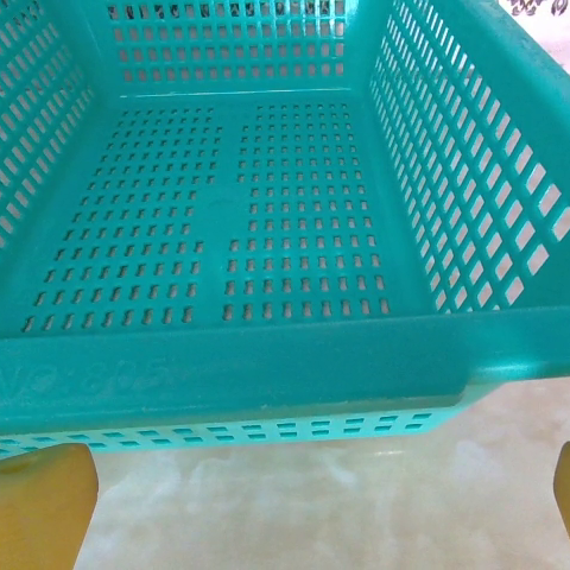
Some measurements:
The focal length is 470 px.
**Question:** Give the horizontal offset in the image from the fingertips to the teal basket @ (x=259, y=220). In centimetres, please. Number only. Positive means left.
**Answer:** 3.5

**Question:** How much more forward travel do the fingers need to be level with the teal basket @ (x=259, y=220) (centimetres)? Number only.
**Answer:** 17.8

